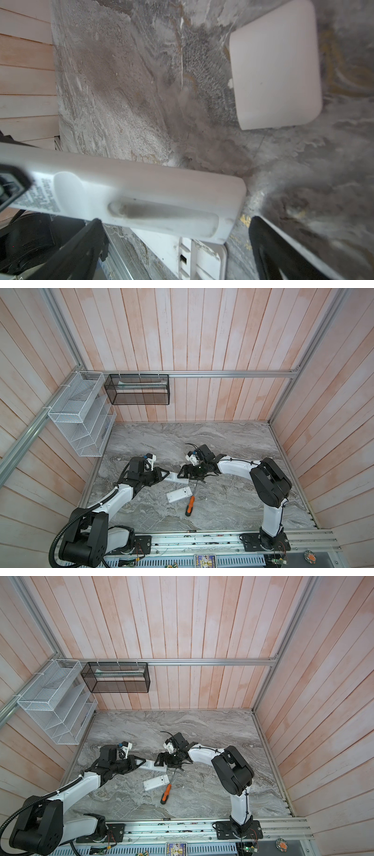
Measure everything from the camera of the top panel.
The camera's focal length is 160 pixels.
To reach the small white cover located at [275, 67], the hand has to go right.
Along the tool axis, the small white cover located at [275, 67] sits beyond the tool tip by 2.1 cm.
